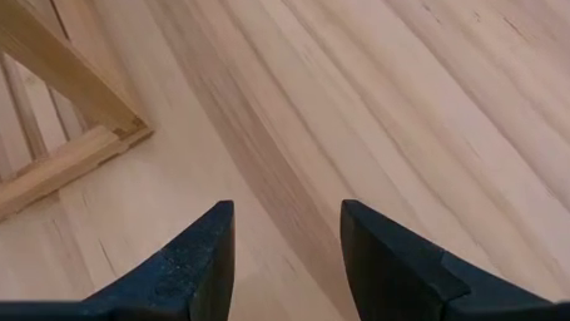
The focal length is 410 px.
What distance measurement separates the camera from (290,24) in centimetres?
28.2

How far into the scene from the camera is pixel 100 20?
0.296 metres

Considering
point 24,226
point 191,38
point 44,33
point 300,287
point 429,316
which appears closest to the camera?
point 429,316

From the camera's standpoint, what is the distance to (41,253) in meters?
0.245

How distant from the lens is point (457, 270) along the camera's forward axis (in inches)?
2.76

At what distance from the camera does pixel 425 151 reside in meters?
0.249

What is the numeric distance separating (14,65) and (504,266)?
0.350 meters

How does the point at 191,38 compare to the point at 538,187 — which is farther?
the point at 191,38

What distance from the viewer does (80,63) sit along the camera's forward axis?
18.8 centimetres

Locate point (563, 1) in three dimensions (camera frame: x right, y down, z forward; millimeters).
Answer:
(180, -103, 272)

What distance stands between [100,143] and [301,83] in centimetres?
13.6

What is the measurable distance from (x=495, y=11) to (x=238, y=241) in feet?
0.733

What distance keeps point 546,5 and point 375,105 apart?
5.20 inches

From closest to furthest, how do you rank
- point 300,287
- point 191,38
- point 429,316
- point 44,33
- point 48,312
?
point 48,312, point 429,316, point 44,33, point 300,287, point 191,38

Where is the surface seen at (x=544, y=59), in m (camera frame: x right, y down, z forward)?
(0.161, -0.063, 0.261)

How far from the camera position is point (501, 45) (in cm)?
26.6

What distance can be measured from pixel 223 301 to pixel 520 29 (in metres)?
0.271

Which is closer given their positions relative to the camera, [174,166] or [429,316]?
[429,316]

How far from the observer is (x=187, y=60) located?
280 mm

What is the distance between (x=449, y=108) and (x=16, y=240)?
0.285 metres

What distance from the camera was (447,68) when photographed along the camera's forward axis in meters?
0.264

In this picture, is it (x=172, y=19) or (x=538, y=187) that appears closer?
(x=538, y=187)

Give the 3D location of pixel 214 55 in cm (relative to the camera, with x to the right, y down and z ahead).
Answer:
(-5.0, -7.3, 27.9)
